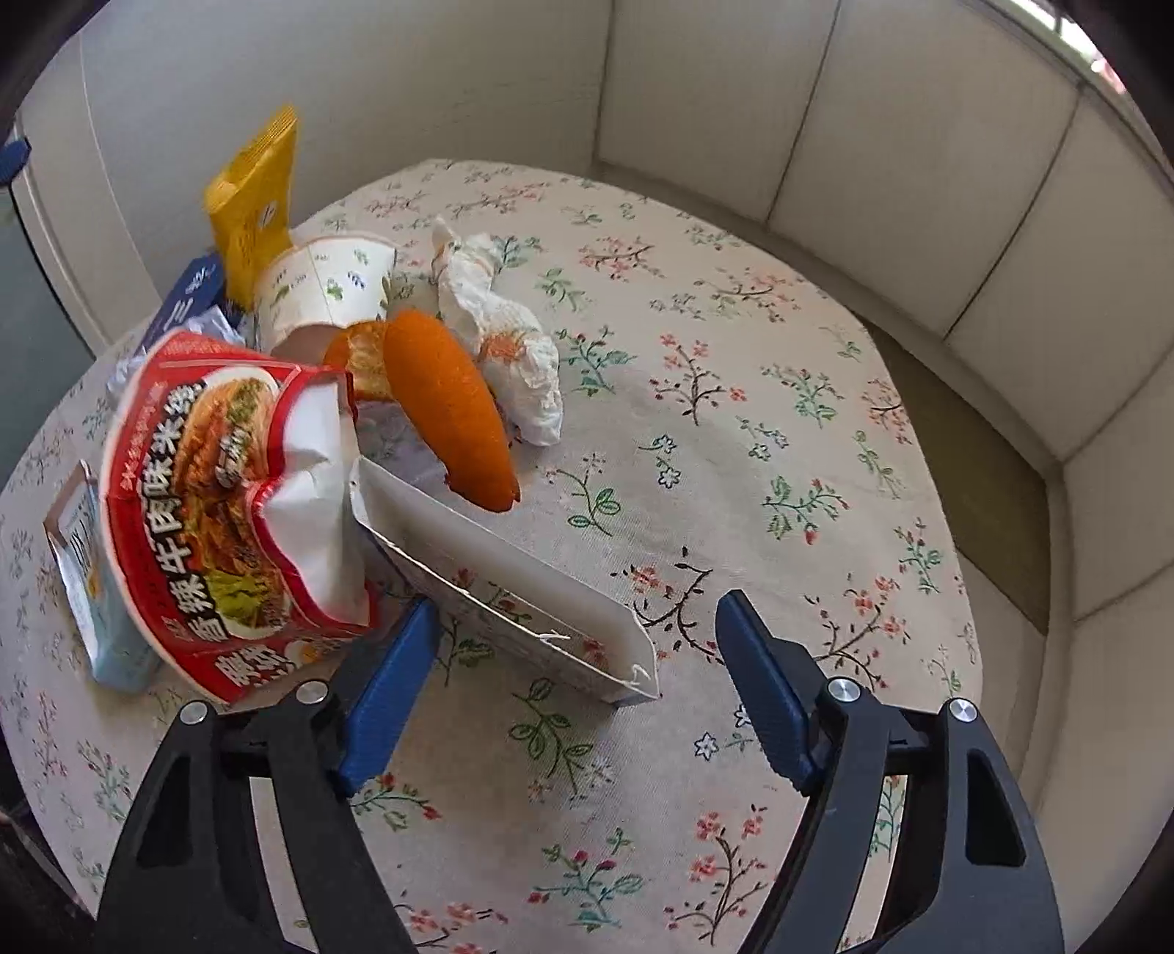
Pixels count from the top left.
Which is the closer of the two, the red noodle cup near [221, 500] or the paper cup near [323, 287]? The red noodle cup
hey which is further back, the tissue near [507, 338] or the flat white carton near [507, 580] The tissue
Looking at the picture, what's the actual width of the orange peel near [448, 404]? 25 mm
